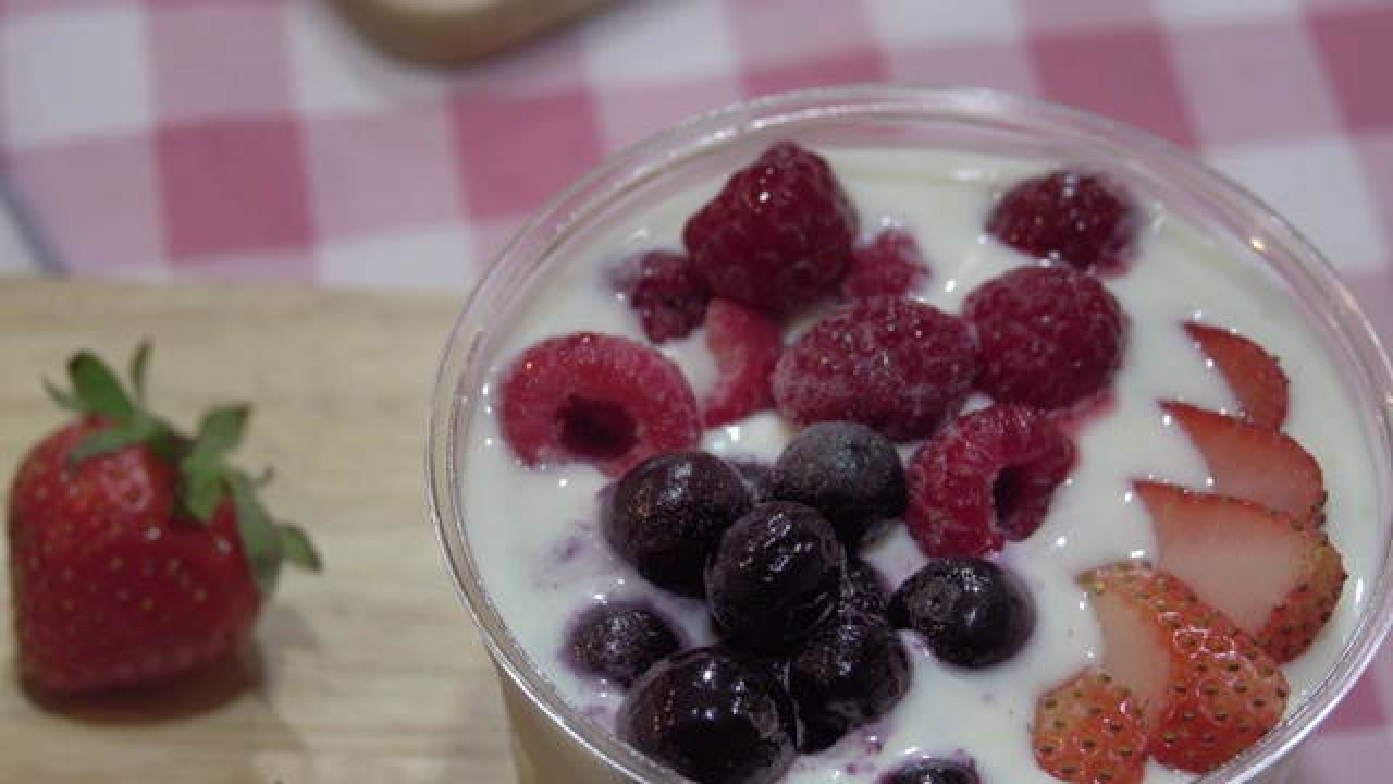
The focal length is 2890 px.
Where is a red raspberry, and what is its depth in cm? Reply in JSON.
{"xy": [880, 369], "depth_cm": 29.0}
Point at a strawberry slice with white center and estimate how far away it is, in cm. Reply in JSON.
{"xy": [1248, 562], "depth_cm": 28.2}
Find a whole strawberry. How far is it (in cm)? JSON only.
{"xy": [136, 543], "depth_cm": 33.8}
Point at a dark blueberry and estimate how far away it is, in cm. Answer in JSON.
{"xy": [775, 576], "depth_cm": 27.0}
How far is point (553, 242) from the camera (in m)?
0.319
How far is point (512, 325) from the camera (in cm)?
31.6
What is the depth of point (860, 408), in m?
0.291
